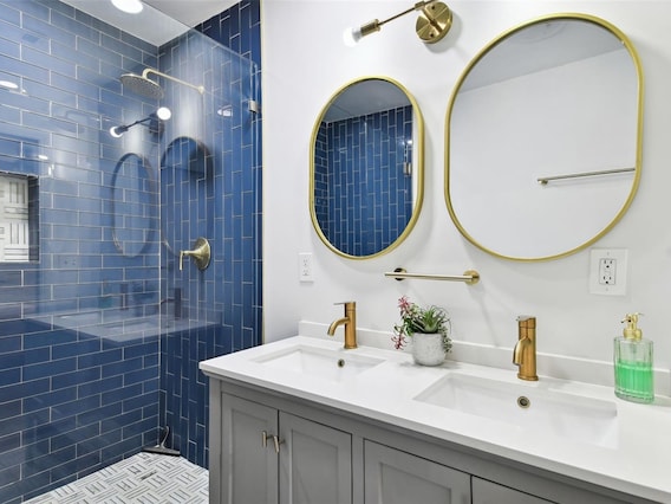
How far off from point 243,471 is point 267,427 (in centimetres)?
21

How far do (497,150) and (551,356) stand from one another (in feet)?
2.21

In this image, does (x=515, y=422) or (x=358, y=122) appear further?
(x=358, y=122)

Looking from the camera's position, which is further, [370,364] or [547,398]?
[370,364]

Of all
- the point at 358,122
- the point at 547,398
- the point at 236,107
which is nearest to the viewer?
the point at 547,398

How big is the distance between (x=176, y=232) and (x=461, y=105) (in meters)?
1.42

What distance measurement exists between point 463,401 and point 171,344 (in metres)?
1.51

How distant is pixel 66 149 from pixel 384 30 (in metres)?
1.43

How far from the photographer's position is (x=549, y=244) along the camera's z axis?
3.76ft

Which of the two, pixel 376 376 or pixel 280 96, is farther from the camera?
pixel 280 96

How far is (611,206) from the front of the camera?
41.7 inches

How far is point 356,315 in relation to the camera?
1551 millimetres

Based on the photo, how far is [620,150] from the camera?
1050 millimetres

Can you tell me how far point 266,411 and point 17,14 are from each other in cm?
175

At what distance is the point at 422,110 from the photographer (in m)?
1.41

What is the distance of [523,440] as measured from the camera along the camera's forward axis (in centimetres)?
75

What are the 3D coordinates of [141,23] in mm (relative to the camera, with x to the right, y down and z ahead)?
(-901, -1059, 1713)

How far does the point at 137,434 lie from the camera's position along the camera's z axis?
1.93 m

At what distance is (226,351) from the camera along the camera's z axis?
6.32ft

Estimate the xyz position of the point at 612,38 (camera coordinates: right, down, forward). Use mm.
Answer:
(789, -608, 1071)

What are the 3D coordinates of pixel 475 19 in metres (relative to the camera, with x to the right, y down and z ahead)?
(0.48, -0.80, 1.28)

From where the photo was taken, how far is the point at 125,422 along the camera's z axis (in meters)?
1.88

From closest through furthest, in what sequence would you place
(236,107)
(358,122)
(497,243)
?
(497,243) → (358,122) → (236,107)
